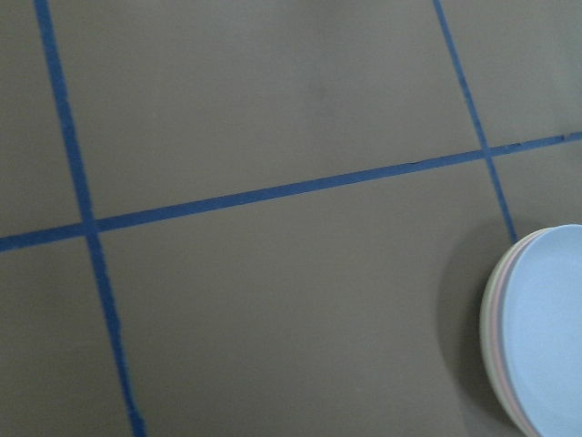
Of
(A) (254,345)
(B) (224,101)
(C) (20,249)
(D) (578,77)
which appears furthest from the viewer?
(D) (578,77)

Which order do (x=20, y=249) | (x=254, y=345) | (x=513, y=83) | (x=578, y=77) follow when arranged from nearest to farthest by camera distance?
(x=20, y=249) < (x=254, y=345) < (x=513, y=83) < (x=578, y=77)

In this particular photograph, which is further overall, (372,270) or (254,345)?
(372,270)

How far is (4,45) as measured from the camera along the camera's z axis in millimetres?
321

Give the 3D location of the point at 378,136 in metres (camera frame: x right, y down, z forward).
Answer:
(0.086, -0.084, 0.418)

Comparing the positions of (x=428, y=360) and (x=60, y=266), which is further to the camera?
(x=428, y=360)

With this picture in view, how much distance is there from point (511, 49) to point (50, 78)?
0.490 m

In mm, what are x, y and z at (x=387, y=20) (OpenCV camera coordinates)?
(102, -212, 448)

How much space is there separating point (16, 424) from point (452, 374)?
0.356 m

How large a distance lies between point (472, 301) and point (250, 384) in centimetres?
23.3

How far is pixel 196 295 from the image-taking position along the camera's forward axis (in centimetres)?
33.6

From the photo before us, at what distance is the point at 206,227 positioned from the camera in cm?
34.8

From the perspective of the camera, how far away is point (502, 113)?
47.8cm

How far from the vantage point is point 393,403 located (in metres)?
0.374

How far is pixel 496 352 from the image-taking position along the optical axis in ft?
1.250

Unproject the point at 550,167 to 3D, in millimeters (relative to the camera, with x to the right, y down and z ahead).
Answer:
(300, -62, 488)

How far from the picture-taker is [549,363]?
417 mm

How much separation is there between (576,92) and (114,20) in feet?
1.755

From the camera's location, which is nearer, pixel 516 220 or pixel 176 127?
pixel 176 127

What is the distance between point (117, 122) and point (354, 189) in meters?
0.213

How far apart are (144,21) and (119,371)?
28.5 centimetres

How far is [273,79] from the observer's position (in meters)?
0.391

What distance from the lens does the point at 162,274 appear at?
0.330 metres
